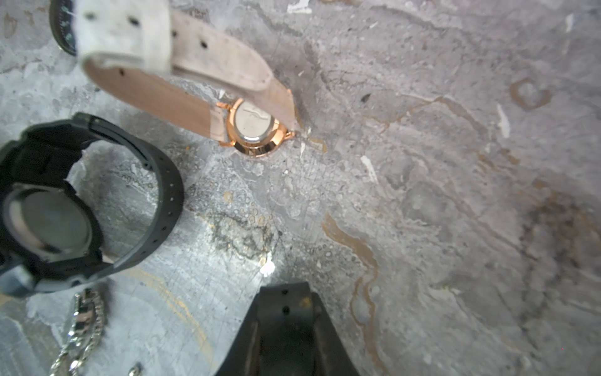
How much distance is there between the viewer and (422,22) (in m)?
0.096

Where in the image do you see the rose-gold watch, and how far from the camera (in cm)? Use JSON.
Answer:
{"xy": [254, 130], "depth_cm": 10.4}

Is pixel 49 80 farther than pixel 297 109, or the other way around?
pixel 49 80

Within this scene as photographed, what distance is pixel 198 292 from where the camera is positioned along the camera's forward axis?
0.115 meters

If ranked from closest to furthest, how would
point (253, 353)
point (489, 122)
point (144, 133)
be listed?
point (253, 353), point (489, 122), point (144, 133)

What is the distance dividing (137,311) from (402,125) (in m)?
0.171

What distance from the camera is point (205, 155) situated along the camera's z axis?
0.381 feet

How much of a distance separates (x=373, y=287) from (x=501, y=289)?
5.1 centimetres

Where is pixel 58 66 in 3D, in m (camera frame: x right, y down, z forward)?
(-0.153, -0.074, 0.140)

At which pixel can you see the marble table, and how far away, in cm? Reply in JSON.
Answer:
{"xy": [423, 195], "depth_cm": 9.5}

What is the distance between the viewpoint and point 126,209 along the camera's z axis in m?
0.125

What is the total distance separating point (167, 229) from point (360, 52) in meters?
0.128

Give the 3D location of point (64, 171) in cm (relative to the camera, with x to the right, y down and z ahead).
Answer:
(-12.3, -0.7, 11.6)

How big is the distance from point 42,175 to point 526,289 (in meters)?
0.227

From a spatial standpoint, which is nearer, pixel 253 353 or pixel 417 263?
pixel 253 353

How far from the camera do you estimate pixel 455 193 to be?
0.092 metres

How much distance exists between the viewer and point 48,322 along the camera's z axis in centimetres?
13.4

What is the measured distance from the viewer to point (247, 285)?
0.110 meters

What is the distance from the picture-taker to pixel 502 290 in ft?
0.288
